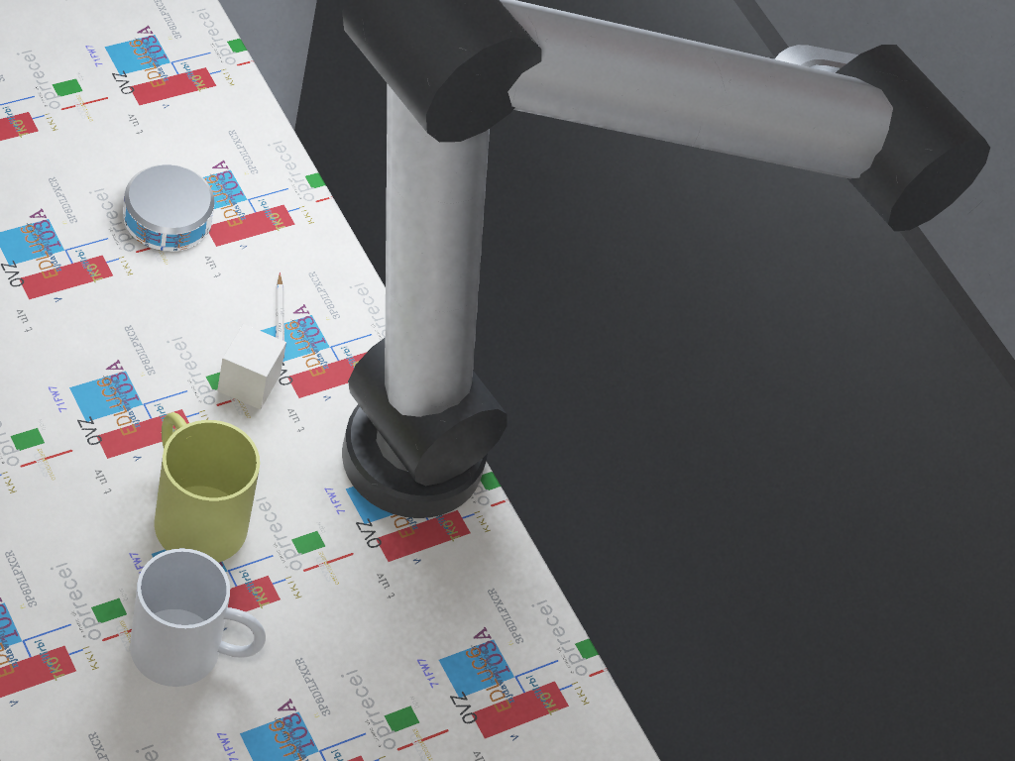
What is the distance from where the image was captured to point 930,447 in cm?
222.4

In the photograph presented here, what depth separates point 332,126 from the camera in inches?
128.62

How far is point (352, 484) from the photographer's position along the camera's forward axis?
7.287ft

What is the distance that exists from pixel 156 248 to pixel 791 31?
1.732 meters

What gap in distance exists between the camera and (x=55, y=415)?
2211 millimetres

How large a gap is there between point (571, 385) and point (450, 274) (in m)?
0.923

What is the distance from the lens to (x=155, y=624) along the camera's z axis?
2004mm

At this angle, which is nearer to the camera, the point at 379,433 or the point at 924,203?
the point at 924,203

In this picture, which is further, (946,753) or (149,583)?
(946,753)

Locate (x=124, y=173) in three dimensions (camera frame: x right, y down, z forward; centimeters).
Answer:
(-37.1, -20.0, 238.7)

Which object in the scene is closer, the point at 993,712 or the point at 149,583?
the point at 149,583

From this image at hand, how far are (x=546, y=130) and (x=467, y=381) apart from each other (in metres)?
0.669

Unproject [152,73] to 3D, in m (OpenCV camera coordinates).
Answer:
(-0.356, -0.307, 2.469)

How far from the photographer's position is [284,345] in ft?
7.347

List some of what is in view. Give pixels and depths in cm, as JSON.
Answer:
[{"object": "mug", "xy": [184, 601], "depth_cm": 210.4}, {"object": "pencil", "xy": [280, 309], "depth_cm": 231.7}]

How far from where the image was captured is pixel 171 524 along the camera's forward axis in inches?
83.24

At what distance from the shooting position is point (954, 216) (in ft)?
12.010

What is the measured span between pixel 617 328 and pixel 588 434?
0.613 ft
